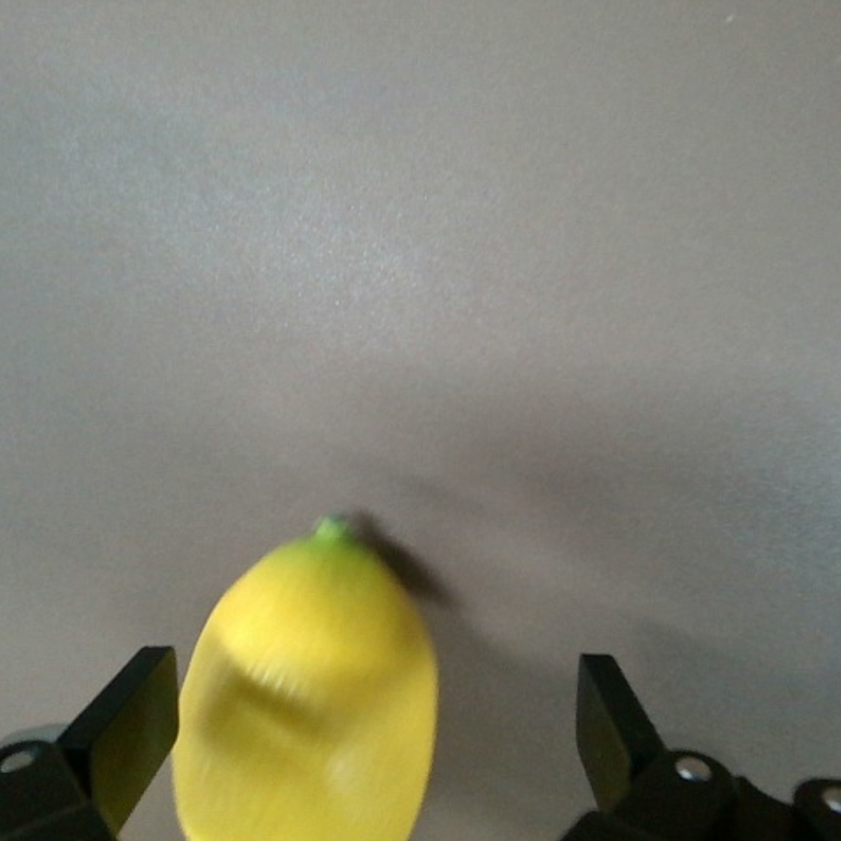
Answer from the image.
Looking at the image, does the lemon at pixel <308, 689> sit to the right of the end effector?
No
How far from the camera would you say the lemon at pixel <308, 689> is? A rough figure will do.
Roughly 145 mm
